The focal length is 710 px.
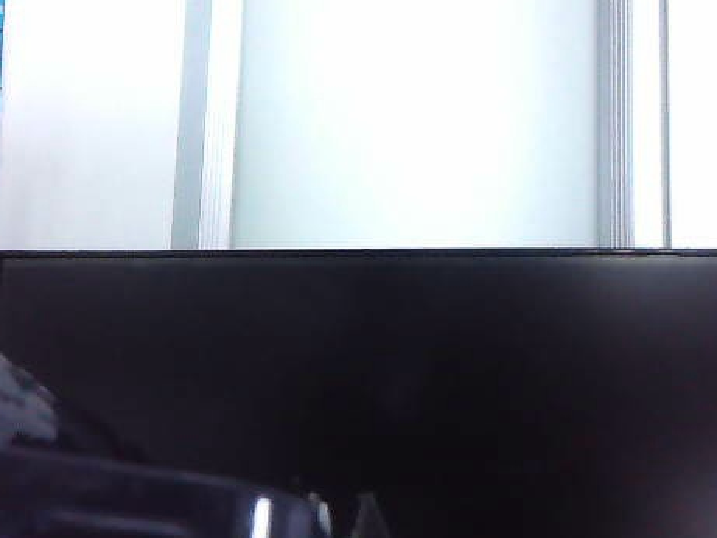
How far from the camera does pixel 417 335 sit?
0.803 feet

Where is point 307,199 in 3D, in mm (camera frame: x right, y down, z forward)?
(-33, -45, 463)

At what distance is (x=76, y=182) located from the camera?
1.525ft

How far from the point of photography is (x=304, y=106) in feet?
1.532

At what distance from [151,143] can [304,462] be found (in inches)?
11.16

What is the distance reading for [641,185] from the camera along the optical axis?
40.6 centimetres

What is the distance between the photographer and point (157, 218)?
458 mm

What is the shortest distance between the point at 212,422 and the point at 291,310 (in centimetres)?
4.7

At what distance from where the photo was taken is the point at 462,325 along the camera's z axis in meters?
0.242

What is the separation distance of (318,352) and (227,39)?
289mm

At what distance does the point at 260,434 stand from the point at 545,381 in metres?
0.099

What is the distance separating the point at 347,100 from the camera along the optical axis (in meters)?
0.461

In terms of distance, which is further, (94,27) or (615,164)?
(94,27)

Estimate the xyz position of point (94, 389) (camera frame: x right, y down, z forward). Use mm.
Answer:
(-95, 43, 266)

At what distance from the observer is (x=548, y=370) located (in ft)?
0.771

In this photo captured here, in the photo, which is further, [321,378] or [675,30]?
[675,30]

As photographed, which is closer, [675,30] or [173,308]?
[173,308]

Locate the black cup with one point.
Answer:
(89,534)
